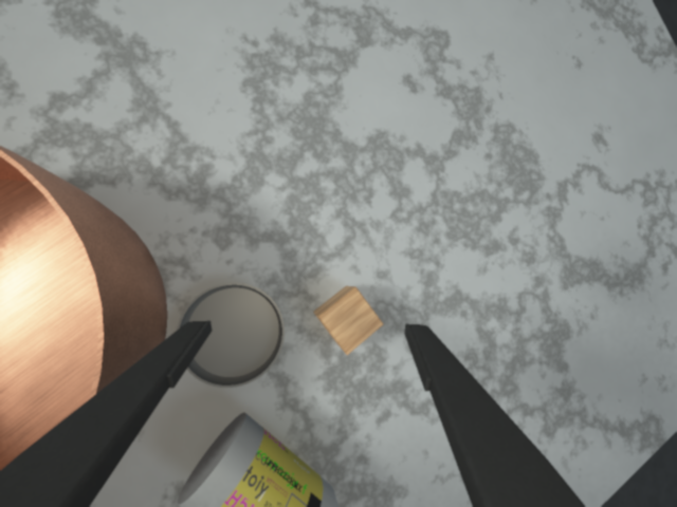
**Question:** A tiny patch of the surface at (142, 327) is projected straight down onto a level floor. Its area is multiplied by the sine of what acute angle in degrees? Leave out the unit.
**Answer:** 3

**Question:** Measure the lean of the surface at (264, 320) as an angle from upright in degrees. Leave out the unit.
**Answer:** 90

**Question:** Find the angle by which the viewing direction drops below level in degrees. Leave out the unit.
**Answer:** 78

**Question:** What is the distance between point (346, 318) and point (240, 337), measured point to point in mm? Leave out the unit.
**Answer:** 77

